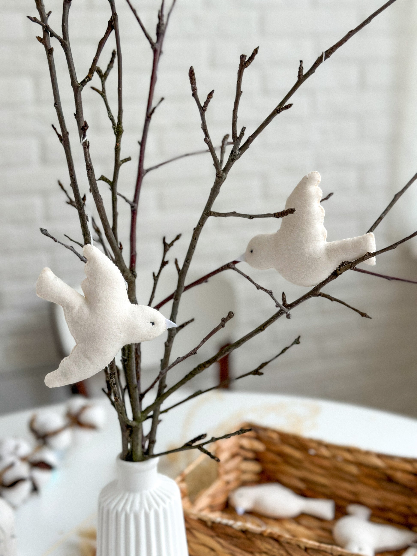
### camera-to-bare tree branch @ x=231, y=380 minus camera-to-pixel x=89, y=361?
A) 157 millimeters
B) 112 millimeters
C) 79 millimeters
A) 157 millimeters

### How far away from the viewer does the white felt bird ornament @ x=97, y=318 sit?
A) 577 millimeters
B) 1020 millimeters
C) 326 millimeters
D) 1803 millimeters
A) 577 millimeters

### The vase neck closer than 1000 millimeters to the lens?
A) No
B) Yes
B) Yes

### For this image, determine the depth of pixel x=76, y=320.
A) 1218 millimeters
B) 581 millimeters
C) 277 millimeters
B) 581 millimeters

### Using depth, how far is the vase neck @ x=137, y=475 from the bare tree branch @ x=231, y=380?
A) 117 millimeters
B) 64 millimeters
A) 117 millimeters

